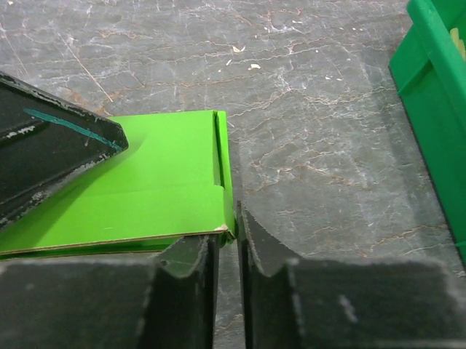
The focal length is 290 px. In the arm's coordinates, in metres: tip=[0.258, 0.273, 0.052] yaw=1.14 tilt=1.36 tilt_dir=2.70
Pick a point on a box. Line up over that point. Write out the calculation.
Box: at (164, 190)
Spot straight below the gripper: (224, 231)
Gap right in the image ~ -0.027 m
Gap up in the image ~ -0.004 m
Image right, in the arm's axes = (cos(yaw), sin(yaw)) = (cos(1.14), sin(1.14)) = (0.418, 0.909)
Image up, in the arm's axes = (-sin(yaw), cos(yaw)) = (-0.909, 0.418)
Move = gap right * image right + gap up * image up = -0.027 * (0.418, 0.909) + (-0.004) * (-0.909, 0.418) = (-0.008, -0.026) m
Goal = tip + move = (0.258, 0.273) + (-0.008, -0.026) = (0.250, 0.247) m
Length of the move = sqrt((-0.008)**2 + (-0.026)**2) = 0.027 m
Already lined up (within 0.02 m)? 0.027 >= 0.02, so no
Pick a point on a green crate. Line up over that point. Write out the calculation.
Green crate: at (427, 65)
Spot straight below the gripper: (224, 231)
Gap right in the image ~ 0.143 m
Gap up in the image ~ 0.108 m
Image right, in the arm's axes = (cos(yaw), sin(yaw)) = (cos(1.14), sin(1.14)) = (0.418, 0.909)
Image up, in the arm's axes = (-sin(yaw), cos(yaw)) = (-0.909, 0.418)
Move = gap right * image right + gap up * image up = 0.143 * (0.418, 0.909) + 0.108 * (-0.909, 0.418) = (-0.038, 0.175) m
Goal = tip + move = (0.258, 0.273) + (-0.038, 0.175) = (0.220, 0.448) m
Length of the move = sqrt((-0.038)**2 + 0.175**2) = 0.179 m
Already lined up (within 0.02 m)? 0.179 >= 0.02, so no
